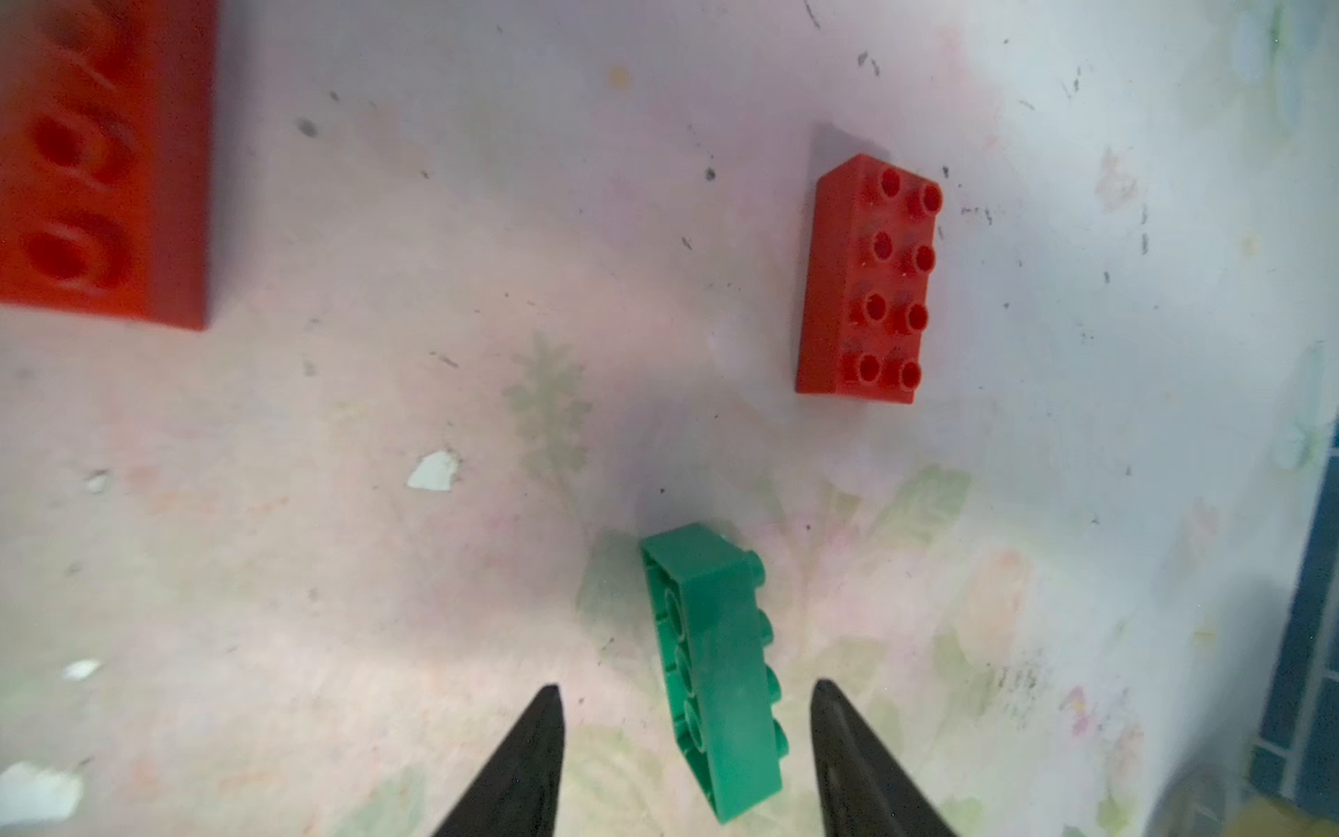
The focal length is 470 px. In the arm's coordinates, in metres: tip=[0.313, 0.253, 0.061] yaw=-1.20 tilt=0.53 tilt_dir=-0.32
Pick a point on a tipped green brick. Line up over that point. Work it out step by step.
Tipped green brick: at (713, 674)
Spot straight below the gripper: (624, 609)
Error right in the image ≈ 0.014 m
Error up in the image ≈ -0.005 m
Image right, in the arm's axes = (cos(yaw), sin(yaw)) = (cos(-1.20), sin(-1.20)) = (0.362, -0.932)
Image up, in the arm's axes = (-sin(yaw), cos(yaw)) = (0.932, 0.362)
Move = error right × image right + error up × image up = 0.014 × (0.362, -0.932) + (-0.005) × (0.932, 0.362) = (0.000, -0.015) m
New position = tip + move = (0.313, 0.253) + (0.000, -0.015) = (0.313, 0.238) m
Length of the move = √(0.000² + (-0.015)²) = 0.015 m
Lined up to begin with (within 0.02 m)? 0.015 < 0.02, so yes
